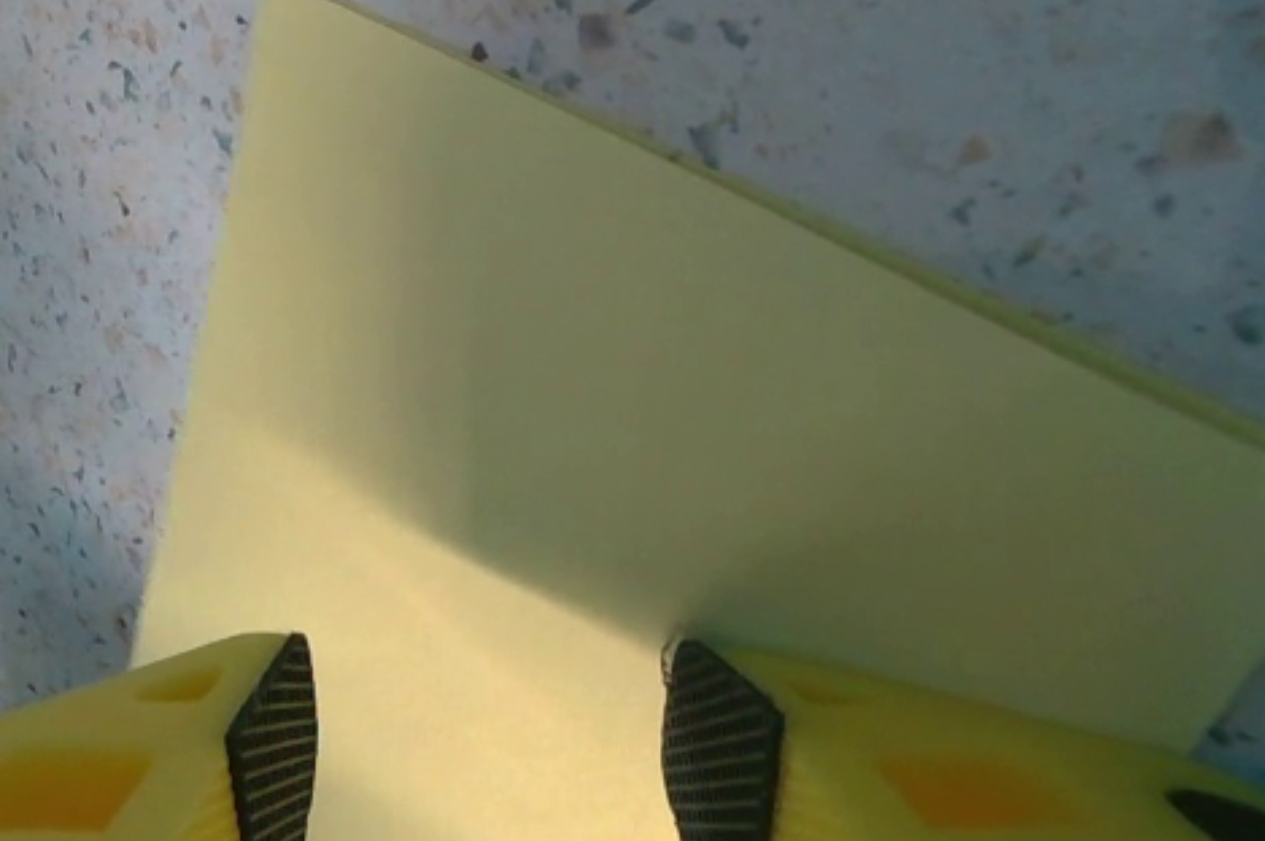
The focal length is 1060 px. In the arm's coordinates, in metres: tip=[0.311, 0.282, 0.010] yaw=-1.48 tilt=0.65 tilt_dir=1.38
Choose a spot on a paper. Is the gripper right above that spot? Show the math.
Paper: pixel (546, 405)
Spot straight below the gripper: (558, 641)
Error right in the image ≈ -0.002 m
Error up in the image ≈ 0.024 m
Image right, in the arm's axes = (cos(yaw), sin(yaw)) = (cos(-1.48), sin(-1.48)) = (0.091, -0.996)
Image up, in the arm's axes = (-sin(yaw), cos(yaw)) = (0.996, 0.091)
Move = error right · image right + error up · image up = -0.002 · (0.091, -0.996) + 0.024 · (0.996, 0.091) = (0.024, 0.004) m
New position = tip + move = (0.311, 0.282) + (0.024, 0.004) = (0.335, 0.286) m
Length of the move = √(0.024² + 0.004²) = 0.024 m
Lined up (within 0.02 m)? 0.024 ≥ 0.02, so no
